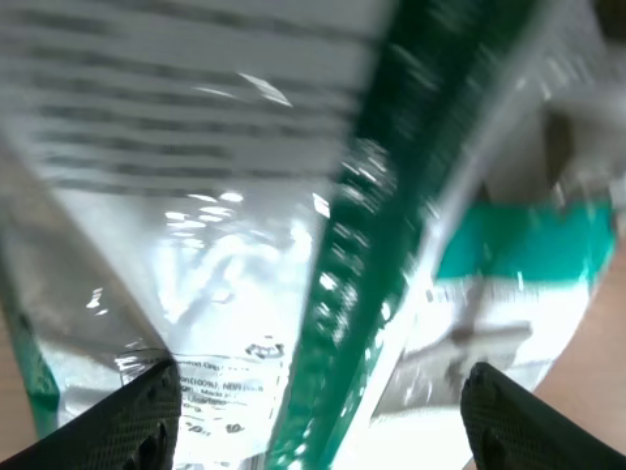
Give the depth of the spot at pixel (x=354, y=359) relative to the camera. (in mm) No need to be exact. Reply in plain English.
The spot at pixel (x=354, y=359) sits 115 mm from the camera.
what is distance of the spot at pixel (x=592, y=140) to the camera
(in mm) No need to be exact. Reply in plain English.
The range from the camera to the spot at pixel (x=592, y=140) is 91 mm.
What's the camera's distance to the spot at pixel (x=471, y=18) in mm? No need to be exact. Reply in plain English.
Relative to the camera, the spot at pixel (x=471, y=18) sits at a depth of 69 mm.
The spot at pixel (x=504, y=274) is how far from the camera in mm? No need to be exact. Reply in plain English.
From the lens, the spot at pixel (x=504, y=274) is about 109 mm away.
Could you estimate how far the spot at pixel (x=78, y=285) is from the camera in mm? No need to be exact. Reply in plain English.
The distance from the camera to the spot at pixel (x=78, y=285) is 82 mm.
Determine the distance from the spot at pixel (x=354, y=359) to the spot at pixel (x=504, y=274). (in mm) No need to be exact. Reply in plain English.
Taking depth into account, the spot at pixel (x=354, y=359) and the spot at pixel (x=504, y=274) are 46 mm apart.
